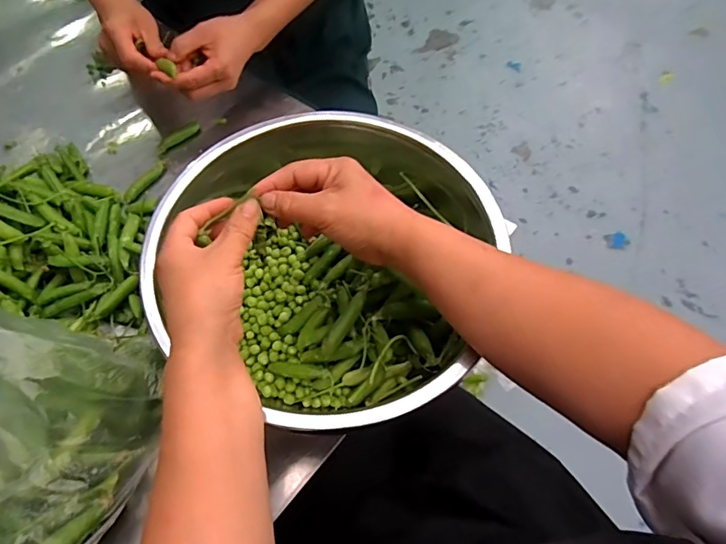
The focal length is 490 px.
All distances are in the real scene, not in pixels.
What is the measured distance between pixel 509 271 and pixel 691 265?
1224 millimetres

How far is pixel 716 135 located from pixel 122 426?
1640 mm

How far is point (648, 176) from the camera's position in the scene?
1.41 metres

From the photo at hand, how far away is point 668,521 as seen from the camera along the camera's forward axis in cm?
31.8

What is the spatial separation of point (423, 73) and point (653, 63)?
0.69 meters

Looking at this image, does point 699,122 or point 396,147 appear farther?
point 699,122

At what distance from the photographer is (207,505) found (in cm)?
28.1

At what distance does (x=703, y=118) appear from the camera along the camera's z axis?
1497mm

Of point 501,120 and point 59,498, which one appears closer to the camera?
point 59,498

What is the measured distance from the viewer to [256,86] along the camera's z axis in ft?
2.27

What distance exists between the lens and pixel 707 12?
5.451 ft

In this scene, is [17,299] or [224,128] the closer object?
[17,299]

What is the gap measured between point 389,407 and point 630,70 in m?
1.63

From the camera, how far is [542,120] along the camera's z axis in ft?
4.96

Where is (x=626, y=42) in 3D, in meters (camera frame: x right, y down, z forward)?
(0.785, -0.695, 1.658)

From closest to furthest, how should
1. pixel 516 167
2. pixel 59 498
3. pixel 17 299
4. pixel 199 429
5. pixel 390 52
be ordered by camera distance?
pixel 199 429
pixel 59 498
pixel 17 299
pixel 516 167
pixel 390 52

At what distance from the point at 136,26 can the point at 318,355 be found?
17.60 inches

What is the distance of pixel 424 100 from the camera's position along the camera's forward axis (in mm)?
1524

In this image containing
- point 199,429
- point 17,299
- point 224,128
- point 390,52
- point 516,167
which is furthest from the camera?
point 390,52

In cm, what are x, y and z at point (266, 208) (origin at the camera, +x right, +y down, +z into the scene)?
(-7.9, -5.0, 38.6)

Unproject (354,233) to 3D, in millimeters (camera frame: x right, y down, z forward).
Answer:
(-9, -28, 368)

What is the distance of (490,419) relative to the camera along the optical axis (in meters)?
0.63

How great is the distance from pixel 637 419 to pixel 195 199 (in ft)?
1.28
